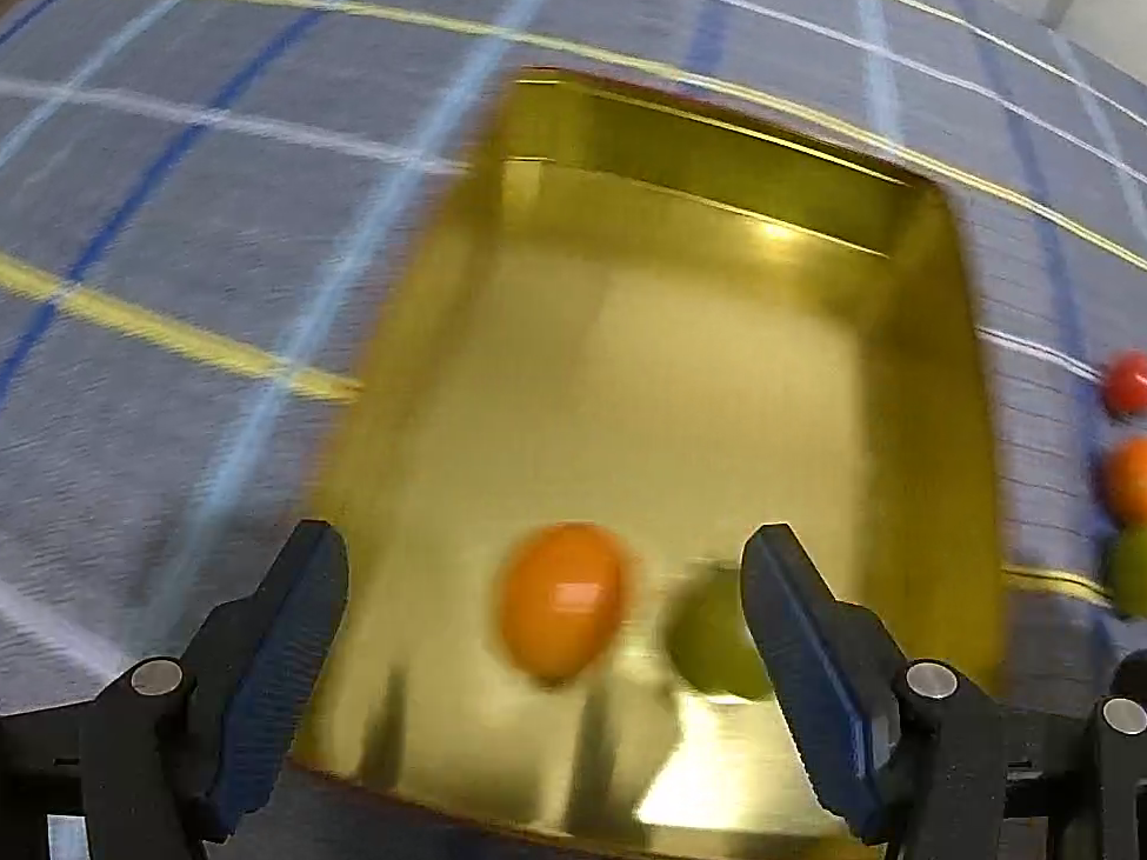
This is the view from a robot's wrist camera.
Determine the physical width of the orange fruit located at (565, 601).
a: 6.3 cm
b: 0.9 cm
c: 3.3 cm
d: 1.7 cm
c
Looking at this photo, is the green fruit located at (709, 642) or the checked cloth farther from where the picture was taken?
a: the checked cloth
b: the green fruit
a
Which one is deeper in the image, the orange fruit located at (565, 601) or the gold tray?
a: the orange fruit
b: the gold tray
b
